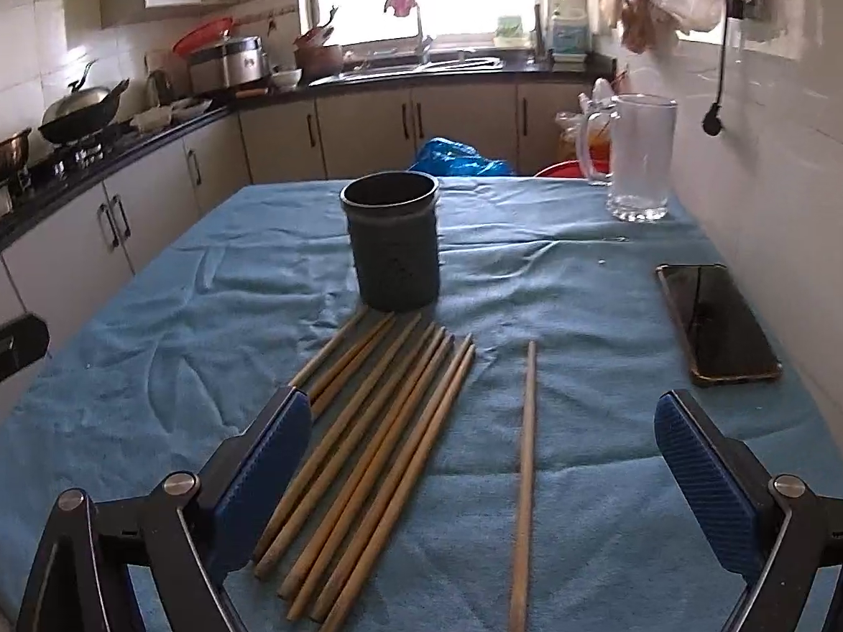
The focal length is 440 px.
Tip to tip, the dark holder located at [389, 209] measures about 12.5 centimetres.
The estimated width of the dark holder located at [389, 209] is 7.2 centimetres.
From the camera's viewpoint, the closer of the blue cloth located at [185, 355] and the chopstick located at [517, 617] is the chopstick.
